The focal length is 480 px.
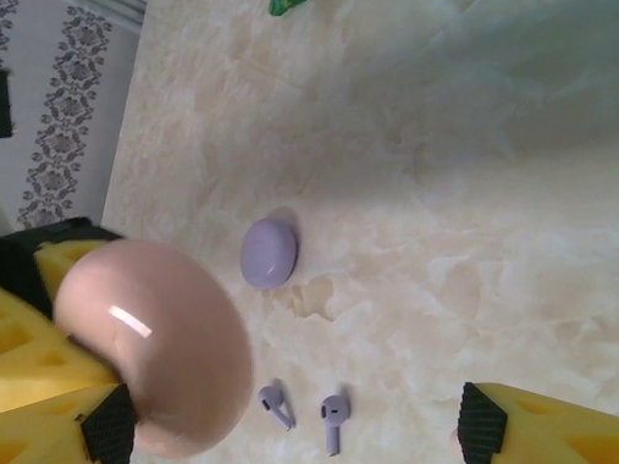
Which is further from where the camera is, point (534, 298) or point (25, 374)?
point (534, 298)

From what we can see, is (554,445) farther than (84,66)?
No

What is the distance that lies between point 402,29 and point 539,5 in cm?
8.5

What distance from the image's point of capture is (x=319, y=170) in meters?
0.324

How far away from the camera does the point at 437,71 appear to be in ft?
0.852

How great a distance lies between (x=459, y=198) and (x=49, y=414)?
20.1cm

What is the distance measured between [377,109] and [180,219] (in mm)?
267

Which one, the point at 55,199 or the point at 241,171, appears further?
the point at 55,199

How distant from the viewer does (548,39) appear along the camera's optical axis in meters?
0.214

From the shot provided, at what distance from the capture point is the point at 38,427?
0.233 feet

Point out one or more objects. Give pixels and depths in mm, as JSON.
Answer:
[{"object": "lavender case", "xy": [267, 250], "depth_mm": 318}]

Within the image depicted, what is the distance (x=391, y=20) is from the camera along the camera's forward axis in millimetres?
296

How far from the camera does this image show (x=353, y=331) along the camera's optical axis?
27.2cm

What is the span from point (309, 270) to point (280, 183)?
7.8 centimetres

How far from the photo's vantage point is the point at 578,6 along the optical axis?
20.6 cm

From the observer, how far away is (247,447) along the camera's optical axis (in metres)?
0.326

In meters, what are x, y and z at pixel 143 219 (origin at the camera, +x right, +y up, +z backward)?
(-0.200, 0.015, -0.572)

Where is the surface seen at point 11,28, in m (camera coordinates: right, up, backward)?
(-0.438, 0.299, -0.683)
